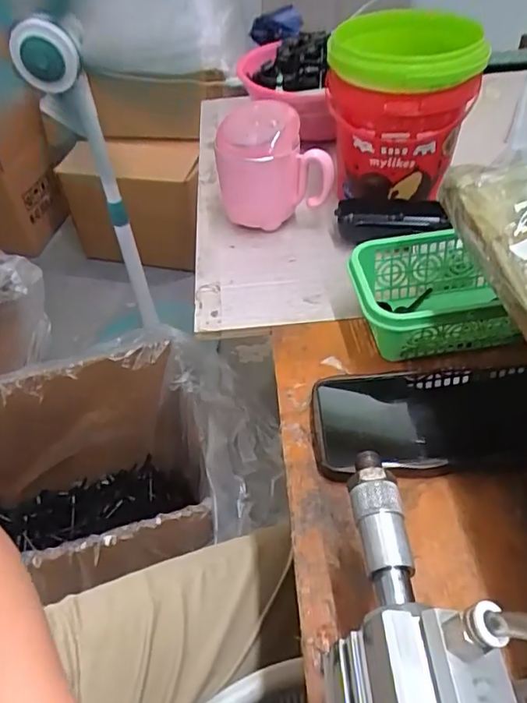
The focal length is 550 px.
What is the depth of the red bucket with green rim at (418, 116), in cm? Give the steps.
Opposite edges: (407, 9), (407, 199)
Actual span ≈ 18.1 cm
Apparent span = 199 − 9 = 190 px
Depth = focal length × actual span ÷ apparent span = 550 × 18.1 ÷ 190 = 52.4 cm
